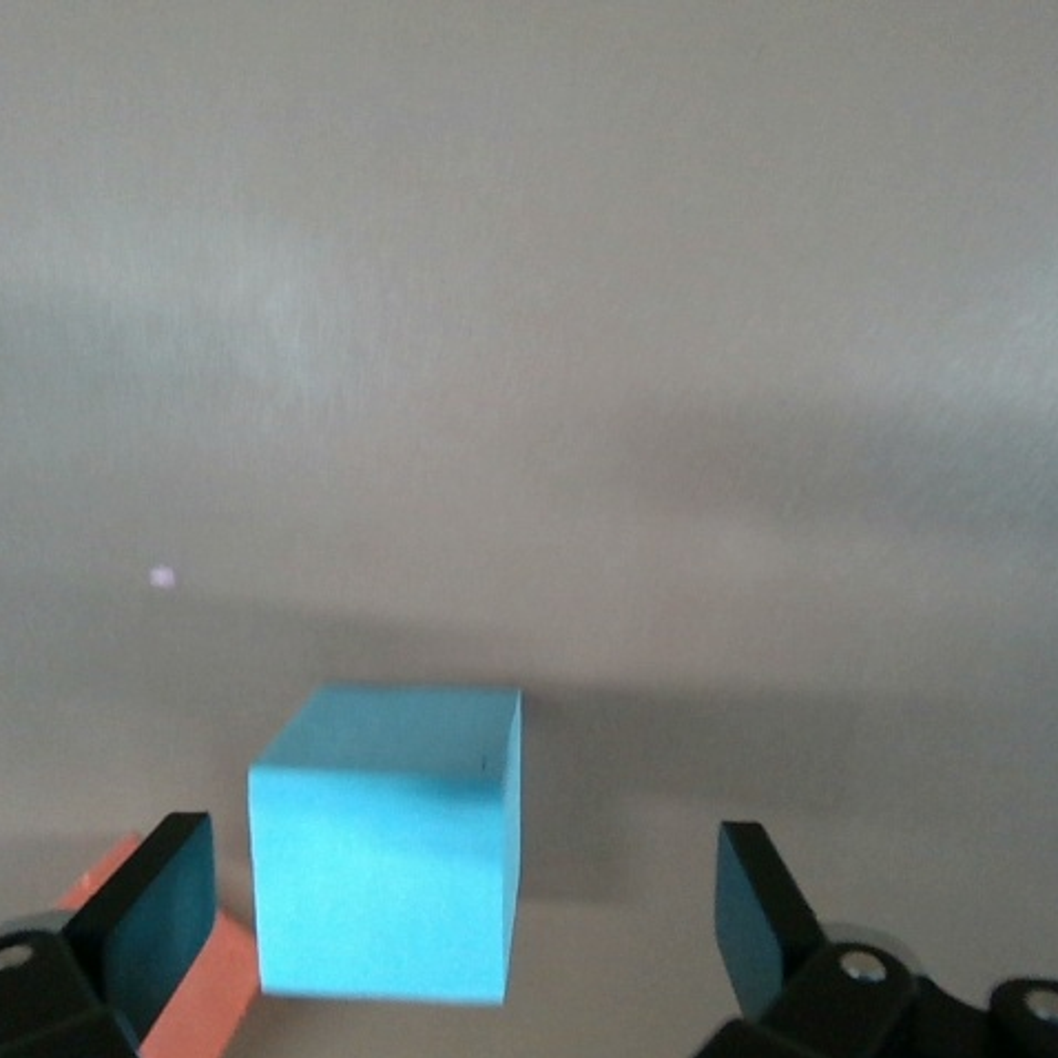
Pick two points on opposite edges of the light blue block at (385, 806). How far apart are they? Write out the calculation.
True span ≈ 8.1 cm
Edge pixels: (382, 998), (387, 688)
Apparent span = √((387 − 382)² + (998 − 688)²) = 310 px
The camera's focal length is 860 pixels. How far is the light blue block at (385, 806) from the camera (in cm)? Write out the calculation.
Distance from the camera = focal length × true span ÷ apparent span = 860 × 8.1 ÷ 310 = 22.5 cm
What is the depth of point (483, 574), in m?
0.250
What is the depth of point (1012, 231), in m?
0.223
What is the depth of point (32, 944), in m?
0.107
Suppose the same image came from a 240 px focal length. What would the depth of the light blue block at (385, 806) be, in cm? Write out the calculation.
Distance from the camera = focal length × true span ÷ apparent span = 240 × 8.1 ÷ 310 = 6.3 cm
